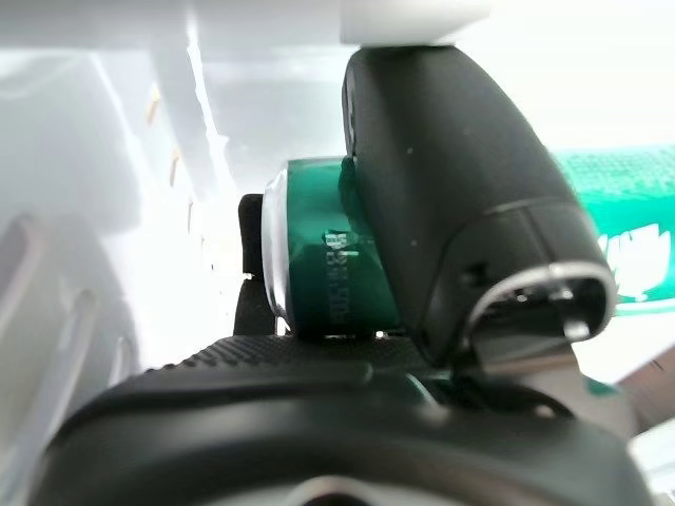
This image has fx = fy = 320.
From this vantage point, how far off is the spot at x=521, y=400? ~5 cm
